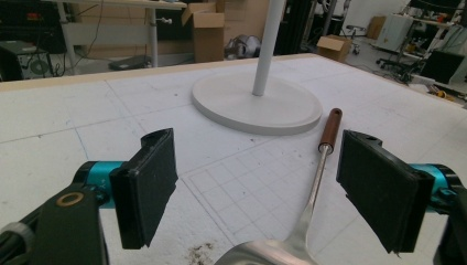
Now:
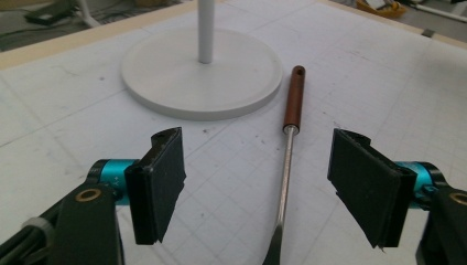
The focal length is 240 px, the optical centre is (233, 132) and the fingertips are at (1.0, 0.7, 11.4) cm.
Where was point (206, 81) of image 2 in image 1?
[257, 106]
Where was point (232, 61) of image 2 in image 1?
[280, 97]
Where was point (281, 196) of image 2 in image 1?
[312, 192]
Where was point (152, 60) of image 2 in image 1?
[216, 87]
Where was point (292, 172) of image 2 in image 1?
[323, 180]
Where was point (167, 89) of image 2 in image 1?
[226, 107]
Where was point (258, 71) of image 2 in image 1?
[300, 107]
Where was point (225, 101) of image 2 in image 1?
[271, 121]
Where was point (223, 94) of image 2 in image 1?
[269, 117]
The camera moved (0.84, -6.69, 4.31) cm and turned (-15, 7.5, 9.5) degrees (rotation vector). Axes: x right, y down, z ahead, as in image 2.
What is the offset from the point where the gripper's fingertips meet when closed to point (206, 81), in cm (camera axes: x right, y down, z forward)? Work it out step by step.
Same point in image 1: (257, 106)
Lens distortion: small
Without the rotation = (257, 106) rotated by (15, -7.5, -9.5) degrees = (216, 38)
Shift in y = 38 − 81 = -43 px
Pixels from centre = 38 − 132 = -94 px
Depth = (focal length × move down − pixels from centre × move ahead) ÷ shift = (240 × (-6.69) − (-94) × 4.31) ÷ (-43) = (-1605.6 − (-405.14)) ÷ (-43) = -1200.46 ÷ (-43) = 27.9 cm
Right of the camera = (x − centre x) × depth ÷ focal length = (206 − 233) × 27.9 ÷ 240 = -3.1 cm
Down from the camera = (y − centre y) × depth ÷ focal length = (81 − 132) × 27.9 ÷ 240 = -5.9 cm
Offset = (right, down, depth) − fingertips = (-3.1, -5.9, 27.9) − (1.0, 0.7, 11.4) = (-4.1, -6.6, 16.5) cm
Would the fingertips close on that exact spot? no
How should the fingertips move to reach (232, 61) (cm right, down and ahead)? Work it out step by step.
Same point in image 1: (280, 97)
Lens distortion: small
Without the rotation = (280, 97) rotated by (15, -7.5, -9.5) degrees = (238, 25)
Shift in y = 25 − 61 = -36 px
Pixels from centre = 25 − 132 = -107 px
Depth = (focal length × move down − pixels from centre × move ahead) ÷ shift = (240 × (-6.69) − (-107) × 4.31) ÷ (-36) = (-1605.6 − (-461.17)) ÷ (-36) = -1144.43 ÷ (-36) = 31.8 cm
Right of the camera = (x − centre x) × depth ÷ focal length = (232 − 233) × 31.8 ÷ 240 = -0.1 cm
Down from the camera = (y − centre y) × depth ÷ focal length = (61 − 132) × 31.8 ÷ 240 = -9.4 cm
Offset = (right, down, depth) − fingertips = (-0.1, -9.4, 31.8) − (1.0, 0.7, 11.4) = (-1.1, -10.1, 20.4) cm
Would the fingertips close on that exact spot? no
